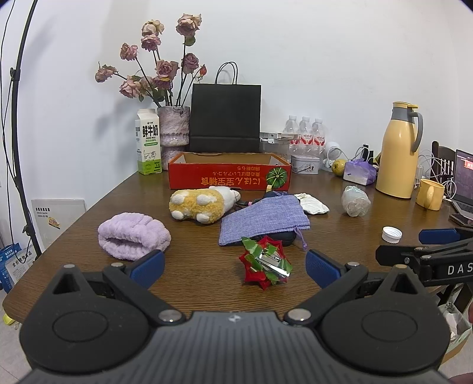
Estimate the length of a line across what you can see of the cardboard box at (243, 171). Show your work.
Real size ~ 32.2 cm
Edges: (168, 170), (290, 172)
Apparent size = sqrt((290 - 168)**2 + (172 - 170)**2) = 122 px
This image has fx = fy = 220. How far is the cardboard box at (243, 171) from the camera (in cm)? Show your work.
Distance = focal length * real size / apparent size = 220 * 32.2 / 122 = 58.1 cm
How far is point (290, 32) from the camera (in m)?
0.752
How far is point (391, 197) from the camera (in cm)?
57.8
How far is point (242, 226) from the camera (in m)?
0.336
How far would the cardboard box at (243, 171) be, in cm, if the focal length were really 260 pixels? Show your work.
Distance = focal length * real size / apparent size = 260 * 32.2 / 122 = 68.6 cm
